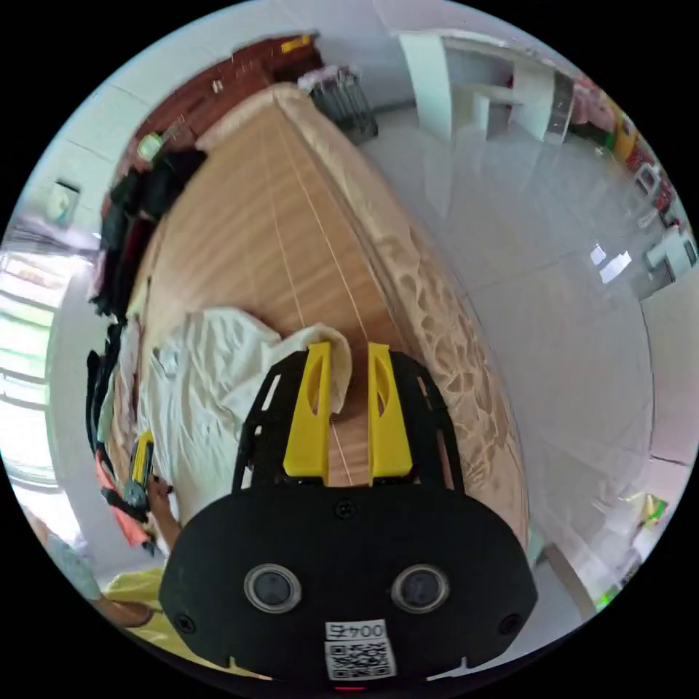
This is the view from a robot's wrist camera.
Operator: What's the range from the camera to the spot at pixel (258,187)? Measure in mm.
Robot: 301mm from the camera.
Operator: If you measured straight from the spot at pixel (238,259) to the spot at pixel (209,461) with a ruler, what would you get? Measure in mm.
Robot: The distance is about 340mm.
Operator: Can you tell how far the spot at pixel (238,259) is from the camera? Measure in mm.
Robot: Depth: 283mm.
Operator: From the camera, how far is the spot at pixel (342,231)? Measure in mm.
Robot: It's 216mm away.
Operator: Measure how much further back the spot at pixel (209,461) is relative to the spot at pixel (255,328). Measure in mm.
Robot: 35mm behind.
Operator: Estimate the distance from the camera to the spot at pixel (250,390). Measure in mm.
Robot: The depth is 218mm.
